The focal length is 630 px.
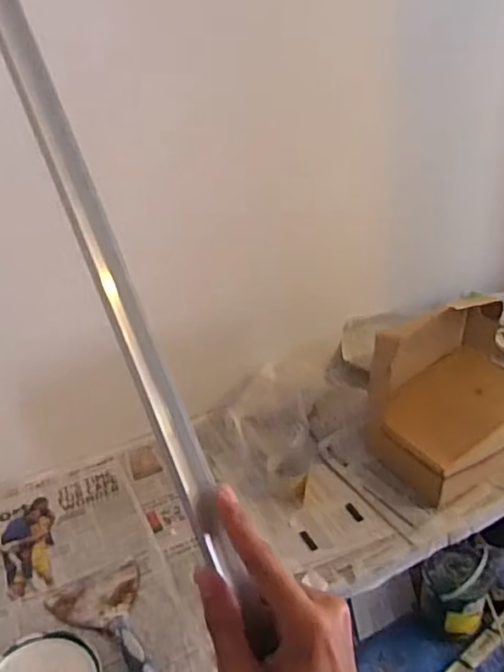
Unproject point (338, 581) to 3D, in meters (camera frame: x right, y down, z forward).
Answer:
(0.140, 0.397, 1.043)

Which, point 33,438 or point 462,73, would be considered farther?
point 462,73

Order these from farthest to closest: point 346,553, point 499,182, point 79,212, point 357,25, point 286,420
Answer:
1. point 499,182
2. point 357,25
3. point 286,420
4. point 346,553
5. point 79,212

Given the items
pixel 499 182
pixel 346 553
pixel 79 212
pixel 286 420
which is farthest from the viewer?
pixel 499 182

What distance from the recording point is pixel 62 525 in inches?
46.42

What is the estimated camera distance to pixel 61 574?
1.082 m

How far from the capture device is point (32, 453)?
1310 millimetres

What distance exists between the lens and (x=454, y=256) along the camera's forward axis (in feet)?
5.627

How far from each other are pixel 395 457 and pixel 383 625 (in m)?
0.939

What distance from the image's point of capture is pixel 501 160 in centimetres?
159.8

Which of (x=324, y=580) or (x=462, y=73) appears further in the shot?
(x=462, y=73)

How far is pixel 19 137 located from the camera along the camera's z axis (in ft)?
4.062

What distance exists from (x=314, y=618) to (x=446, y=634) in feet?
5.669

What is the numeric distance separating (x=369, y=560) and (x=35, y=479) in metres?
0.676

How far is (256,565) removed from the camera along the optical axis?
35.1cm

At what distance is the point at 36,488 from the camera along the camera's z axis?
1273mm

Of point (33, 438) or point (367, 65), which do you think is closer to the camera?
point (33, 438)

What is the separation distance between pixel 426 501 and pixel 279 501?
10.67 inches

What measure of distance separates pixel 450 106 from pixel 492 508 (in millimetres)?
960

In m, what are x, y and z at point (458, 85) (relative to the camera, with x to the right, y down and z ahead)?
(0.504, -0.613, 1.507)

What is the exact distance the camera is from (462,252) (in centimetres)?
171.2

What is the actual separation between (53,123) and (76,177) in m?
0.035

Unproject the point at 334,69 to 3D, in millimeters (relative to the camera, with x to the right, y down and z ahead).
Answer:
(202, -652, 1508)
